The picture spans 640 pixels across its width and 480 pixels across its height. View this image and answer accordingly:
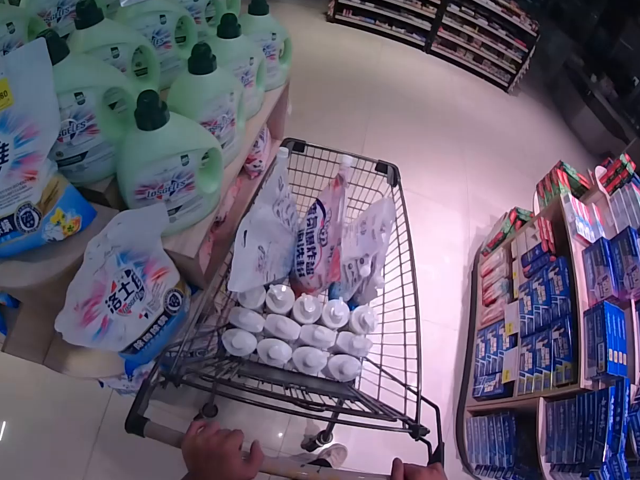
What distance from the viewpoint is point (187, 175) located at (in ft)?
1.930

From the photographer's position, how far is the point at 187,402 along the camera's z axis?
1224 millimetres

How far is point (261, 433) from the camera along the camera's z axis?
1258 mm

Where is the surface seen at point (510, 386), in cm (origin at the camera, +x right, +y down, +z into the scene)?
(82.9, 57.7, 110.8)

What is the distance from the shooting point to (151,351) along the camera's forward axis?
0.690 m

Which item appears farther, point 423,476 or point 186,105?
point 186,105

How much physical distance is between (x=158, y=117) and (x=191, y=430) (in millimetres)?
502

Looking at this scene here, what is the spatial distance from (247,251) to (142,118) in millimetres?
343

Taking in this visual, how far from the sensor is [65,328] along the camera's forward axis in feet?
1.463

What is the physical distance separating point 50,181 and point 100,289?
253mm

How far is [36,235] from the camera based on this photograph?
1.376 ft

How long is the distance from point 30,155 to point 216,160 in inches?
15.57

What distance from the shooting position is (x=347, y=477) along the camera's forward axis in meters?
0.381

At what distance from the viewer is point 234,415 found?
1.292 metres

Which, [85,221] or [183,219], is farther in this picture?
[183,219]

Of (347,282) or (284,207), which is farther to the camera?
(347,282)

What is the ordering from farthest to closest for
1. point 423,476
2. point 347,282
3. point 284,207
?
point 347,282, point 284,207, point 423,476

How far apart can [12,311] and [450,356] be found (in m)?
1.860

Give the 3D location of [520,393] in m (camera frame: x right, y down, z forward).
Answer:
(0.834, 0.574, 1.024)

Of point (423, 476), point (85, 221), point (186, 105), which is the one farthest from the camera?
point (186, 105)

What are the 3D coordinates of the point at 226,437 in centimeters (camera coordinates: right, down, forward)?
(-11.8, 26.3, 36.6)

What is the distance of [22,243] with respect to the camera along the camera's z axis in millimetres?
411

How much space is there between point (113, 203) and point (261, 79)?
22.36 inches
